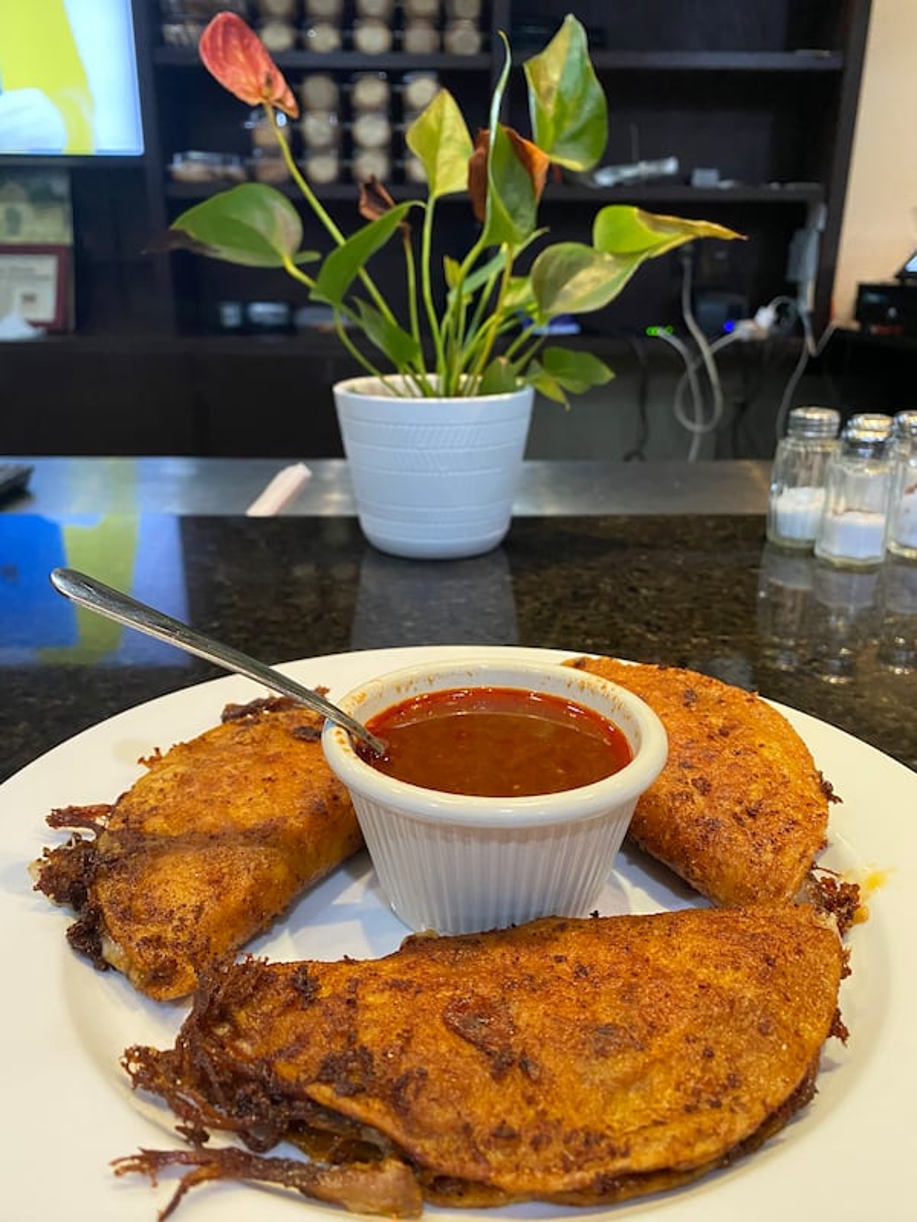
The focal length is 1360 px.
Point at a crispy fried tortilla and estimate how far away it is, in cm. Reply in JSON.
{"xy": [202, 846], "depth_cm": 34.7}
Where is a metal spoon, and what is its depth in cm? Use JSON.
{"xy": [197, 645], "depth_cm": 35.0}
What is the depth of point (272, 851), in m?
0.350
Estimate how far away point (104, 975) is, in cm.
32.4
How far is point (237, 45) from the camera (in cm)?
48.3
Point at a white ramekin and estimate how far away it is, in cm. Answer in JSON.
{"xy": [494, 833], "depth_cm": 32.8}
